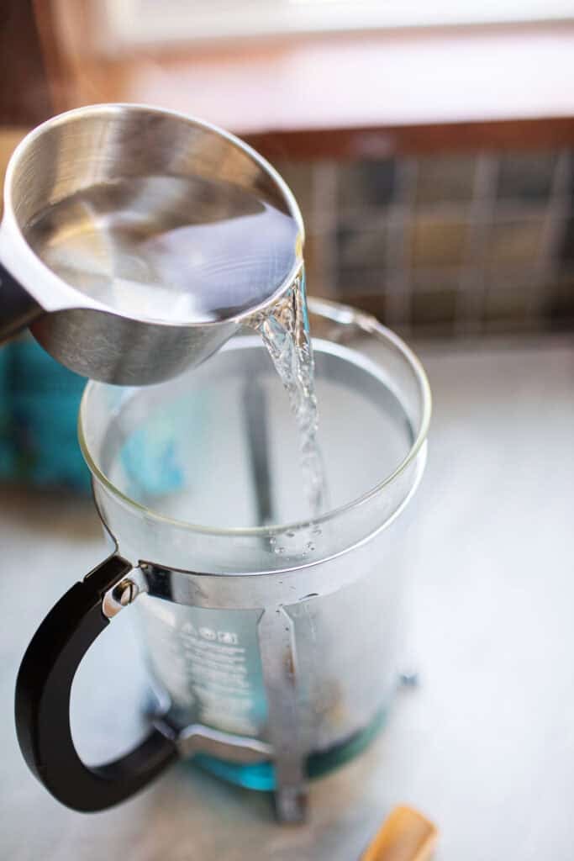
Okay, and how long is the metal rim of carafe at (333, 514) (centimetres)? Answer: 11 centimetres
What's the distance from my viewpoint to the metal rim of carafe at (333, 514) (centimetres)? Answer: 44 centimetres
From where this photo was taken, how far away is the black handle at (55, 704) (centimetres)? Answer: 43 centimetres
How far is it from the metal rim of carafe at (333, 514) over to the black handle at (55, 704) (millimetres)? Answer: 106 millimetres
